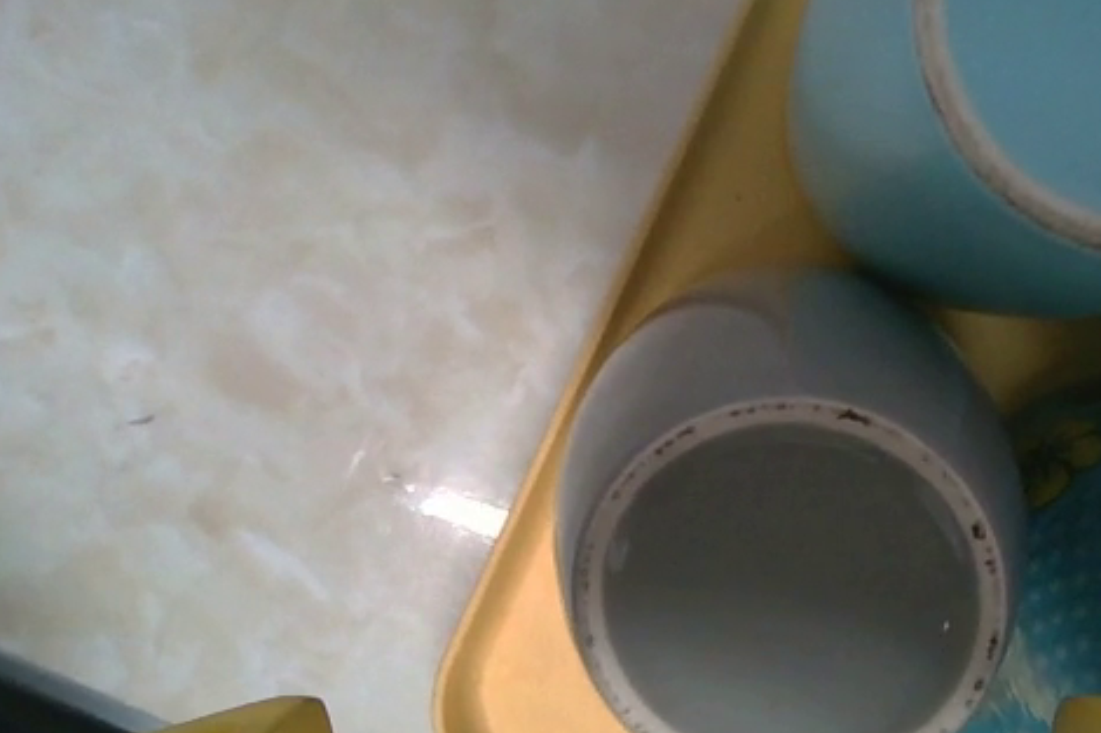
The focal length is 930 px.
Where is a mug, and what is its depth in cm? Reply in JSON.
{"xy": [792, 502], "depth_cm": 10.8}
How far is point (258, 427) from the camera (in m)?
0.226
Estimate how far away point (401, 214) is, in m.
0.215
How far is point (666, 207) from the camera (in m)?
0.204
